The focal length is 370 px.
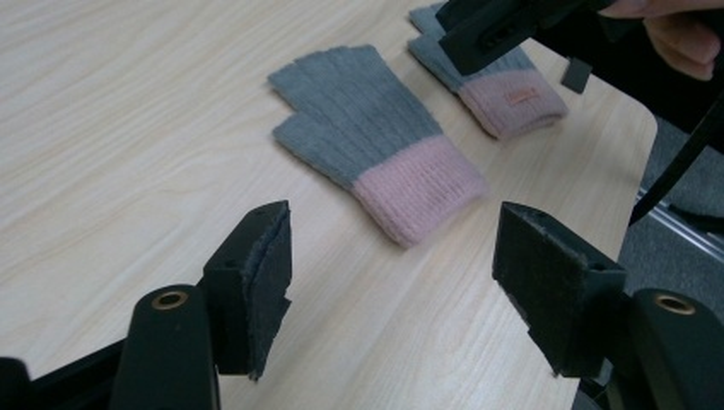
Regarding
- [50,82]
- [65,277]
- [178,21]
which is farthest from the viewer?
[178,21]

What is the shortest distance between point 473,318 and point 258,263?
166 millimetres

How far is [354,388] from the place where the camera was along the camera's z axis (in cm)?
18.1

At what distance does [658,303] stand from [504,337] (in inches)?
6.15

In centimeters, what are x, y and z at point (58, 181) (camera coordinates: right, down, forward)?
(-16.8, -1.3, 20.3)

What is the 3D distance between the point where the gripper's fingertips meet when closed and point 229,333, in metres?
0.058

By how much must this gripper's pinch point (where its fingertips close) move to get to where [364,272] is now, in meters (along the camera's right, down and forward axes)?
(-0.008, 0.031, 0.097)

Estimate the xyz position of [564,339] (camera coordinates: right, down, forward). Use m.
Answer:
(0.041, 0.027, 0.074)

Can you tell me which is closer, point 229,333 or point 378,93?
point 229,333

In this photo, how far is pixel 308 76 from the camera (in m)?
0.262

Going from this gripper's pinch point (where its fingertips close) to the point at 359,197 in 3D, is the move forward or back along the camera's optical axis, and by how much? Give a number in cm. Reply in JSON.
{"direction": "forward", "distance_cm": 10.6}

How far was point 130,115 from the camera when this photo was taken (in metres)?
0.232

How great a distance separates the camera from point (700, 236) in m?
1.060

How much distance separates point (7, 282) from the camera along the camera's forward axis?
0.175 meters

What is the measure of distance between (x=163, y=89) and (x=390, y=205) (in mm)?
171

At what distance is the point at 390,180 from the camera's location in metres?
0.222

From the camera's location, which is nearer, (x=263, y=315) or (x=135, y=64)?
(x=263, y=315)

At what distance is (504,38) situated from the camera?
0.171 meters

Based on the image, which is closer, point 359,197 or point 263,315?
point 263,315

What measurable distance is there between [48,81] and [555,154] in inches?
13.90

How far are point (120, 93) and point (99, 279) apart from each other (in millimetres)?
125

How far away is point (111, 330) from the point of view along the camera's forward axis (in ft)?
0.570

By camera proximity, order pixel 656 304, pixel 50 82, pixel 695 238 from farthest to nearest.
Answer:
pixel 695 238 → pixel 50 82 → pixel 656 304

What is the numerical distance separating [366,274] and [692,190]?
1395 mm

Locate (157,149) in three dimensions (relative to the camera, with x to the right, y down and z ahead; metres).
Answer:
(-0.124, -0.034, 0.224)

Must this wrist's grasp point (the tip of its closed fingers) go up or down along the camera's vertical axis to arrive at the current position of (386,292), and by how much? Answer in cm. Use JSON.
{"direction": "down", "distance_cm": 4.1}

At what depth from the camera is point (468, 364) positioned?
196 mm
